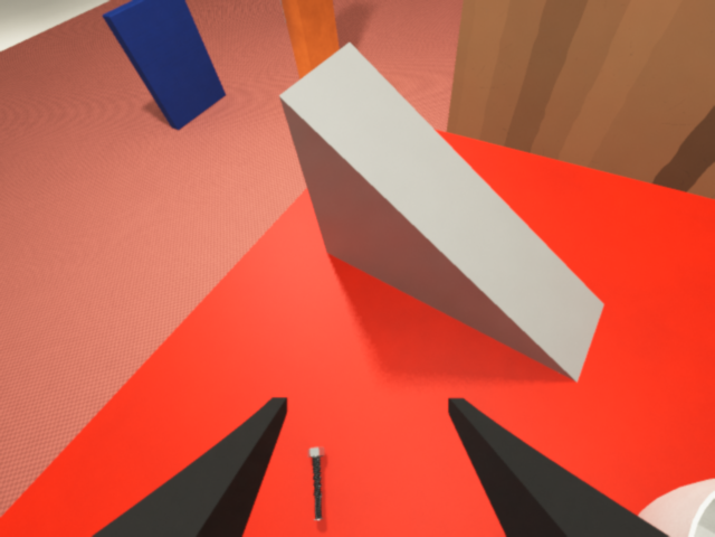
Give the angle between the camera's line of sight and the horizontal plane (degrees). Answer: 55°
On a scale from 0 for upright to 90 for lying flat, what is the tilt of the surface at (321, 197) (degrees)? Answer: 0°
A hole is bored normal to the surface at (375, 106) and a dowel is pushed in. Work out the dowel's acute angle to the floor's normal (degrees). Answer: 34°
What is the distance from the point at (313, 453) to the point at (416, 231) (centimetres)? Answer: 12.7 cm
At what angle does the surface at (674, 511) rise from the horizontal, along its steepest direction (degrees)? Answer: 87°
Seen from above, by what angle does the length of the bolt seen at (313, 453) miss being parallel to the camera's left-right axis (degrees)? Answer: 84°
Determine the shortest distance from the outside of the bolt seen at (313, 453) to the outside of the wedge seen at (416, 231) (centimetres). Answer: 10.6 cm
